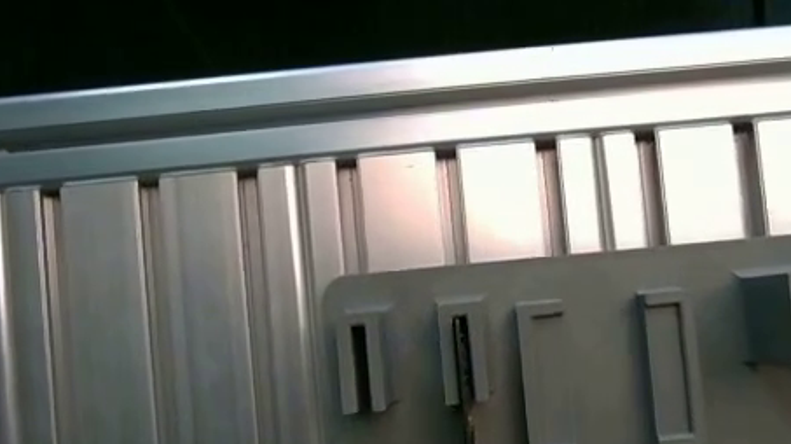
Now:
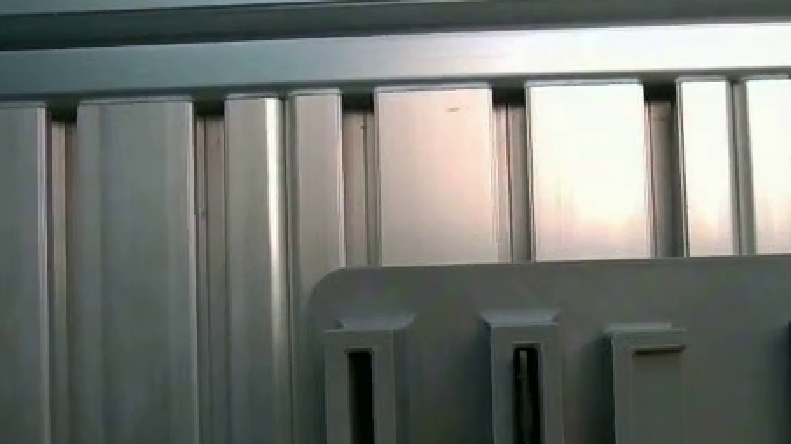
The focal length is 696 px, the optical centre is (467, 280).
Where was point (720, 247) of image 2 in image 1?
[591, 245]
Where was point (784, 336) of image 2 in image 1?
[632, 301]
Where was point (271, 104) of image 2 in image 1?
[288, 169]
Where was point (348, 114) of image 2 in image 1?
[340, 171]
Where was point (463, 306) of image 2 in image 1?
[422, 294]
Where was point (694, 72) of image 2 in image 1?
[567, 132]
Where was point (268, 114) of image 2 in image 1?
[286, 176]
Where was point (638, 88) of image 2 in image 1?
[531, 144]
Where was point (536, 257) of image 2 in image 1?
[469, 259]
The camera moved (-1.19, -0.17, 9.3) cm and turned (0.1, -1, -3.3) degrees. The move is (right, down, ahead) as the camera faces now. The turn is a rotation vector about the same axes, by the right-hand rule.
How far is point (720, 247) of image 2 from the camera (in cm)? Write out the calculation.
Match in image 1: (591, 245)
Lens distortion: small
Without the rotation = (591, 245) rotated by (-0.1, 1, 3.3) degrees = (605, 254)
Shift in x = 605 - 720 = -115 px
Pixels from centre = 605 - 467 = 138 px
Depth = (focal length · move right - pixels from centre · move ahead) / shift = (696 · (-1.19) - 138 · 9.3) / (-115) = (-828.24 - 1283.4) / (-115) = -2111.64 / (-115) = 18.4 cm
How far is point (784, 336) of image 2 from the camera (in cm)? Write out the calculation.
Match in image 1: (632, 301)
Lens distortion: small
Without the rotation = (632, 301) rotated by (-0.1, 1, 3.3) degrees = (643, 312)
Shift in x = 643 - 784 = -141 px
Pixels from centre = 643 - 467 = 176 px
Depth = (focal length · move right - pixels from centre · move ahead) / shift = (696 · (-1.19) - 176 · 9.3) / (-141) = (-828.24 - 1636.8) / (-141) = -2465.04 / (-141) = 17.5 cm
